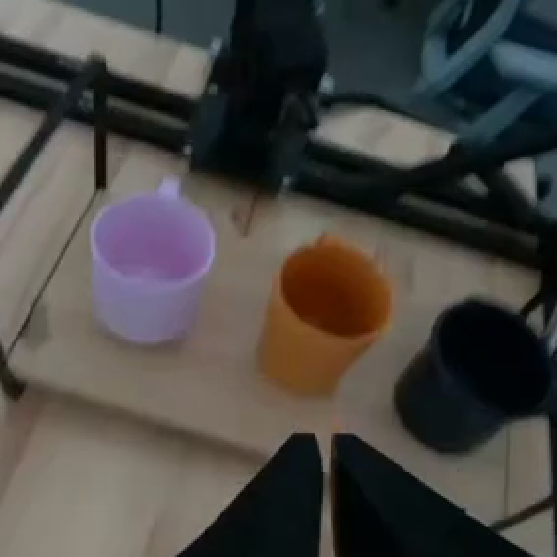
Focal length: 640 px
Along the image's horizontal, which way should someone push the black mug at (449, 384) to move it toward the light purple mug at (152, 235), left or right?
left
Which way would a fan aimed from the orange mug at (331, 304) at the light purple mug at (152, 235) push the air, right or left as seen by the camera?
left
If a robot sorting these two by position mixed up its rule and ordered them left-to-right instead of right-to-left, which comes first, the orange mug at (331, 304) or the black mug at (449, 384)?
the orange mug
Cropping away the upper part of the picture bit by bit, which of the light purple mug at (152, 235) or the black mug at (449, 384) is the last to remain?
the black mug
